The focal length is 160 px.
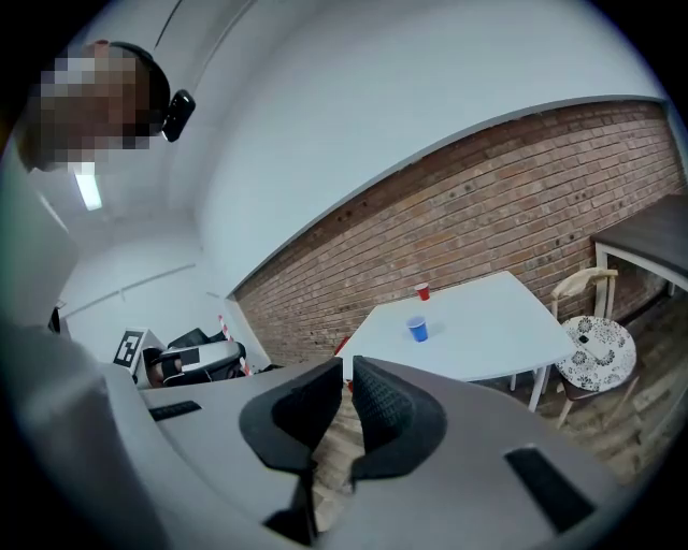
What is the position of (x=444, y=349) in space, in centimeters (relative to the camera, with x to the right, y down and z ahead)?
(32.5, 24.8, 46.2)

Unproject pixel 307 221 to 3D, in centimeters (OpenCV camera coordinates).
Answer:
(-26.0, -36.0, 104.9)

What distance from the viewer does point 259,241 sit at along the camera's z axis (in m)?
1.382

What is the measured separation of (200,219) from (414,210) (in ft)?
10.380

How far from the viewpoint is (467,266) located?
789mm

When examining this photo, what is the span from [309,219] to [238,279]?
1.488 m

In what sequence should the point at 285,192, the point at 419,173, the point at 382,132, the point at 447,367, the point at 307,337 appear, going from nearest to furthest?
the point at 447,367 < the point at 382,132 < the point at 419,173 < the point at 285,192 < the point at 307,337

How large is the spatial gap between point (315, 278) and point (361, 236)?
0.563m

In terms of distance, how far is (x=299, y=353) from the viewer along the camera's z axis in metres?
1.946

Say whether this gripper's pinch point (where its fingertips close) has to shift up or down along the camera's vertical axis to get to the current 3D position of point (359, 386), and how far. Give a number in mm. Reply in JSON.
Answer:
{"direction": "down", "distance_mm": 20}

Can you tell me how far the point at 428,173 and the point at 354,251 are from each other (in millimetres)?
668

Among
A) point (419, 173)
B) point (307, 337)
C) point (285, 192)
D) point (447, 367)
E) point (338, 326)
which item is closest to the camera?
point (447, 367)

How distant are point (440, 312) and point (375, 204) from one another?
707mm

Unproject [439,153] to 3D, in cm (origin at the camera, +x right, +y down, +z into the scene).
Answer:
(49.6, -65.4, 67.6)

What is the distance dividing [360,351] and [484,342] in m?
0.489

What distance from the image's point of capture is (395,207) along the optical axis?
892 millimetres

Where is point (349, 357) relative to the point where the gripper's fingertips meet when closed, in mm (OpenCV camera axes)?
(22, 317, 575)

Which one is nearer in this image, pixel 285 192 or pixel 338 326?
pixel 285 192

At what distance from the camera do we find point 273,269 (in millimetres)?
1636

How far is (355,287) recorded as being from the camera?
47.21 inches

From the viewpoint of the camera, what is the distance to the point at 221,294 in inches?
93.72

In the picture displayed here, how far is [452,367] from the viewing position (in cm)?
38.0

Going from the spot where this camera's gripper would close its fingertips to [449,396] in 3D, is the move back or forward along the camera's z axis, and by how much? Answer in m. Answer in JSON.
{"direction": "back", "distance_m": 0.055}

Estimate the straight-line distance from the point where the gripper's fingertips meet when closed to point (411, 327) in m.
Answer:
0.525

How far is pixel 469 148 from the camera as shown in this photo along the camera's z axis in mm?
593

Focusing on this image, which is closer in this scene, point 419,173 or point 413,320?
point 413,320

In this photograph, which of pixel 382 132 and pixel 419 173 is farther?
pixel 419 173
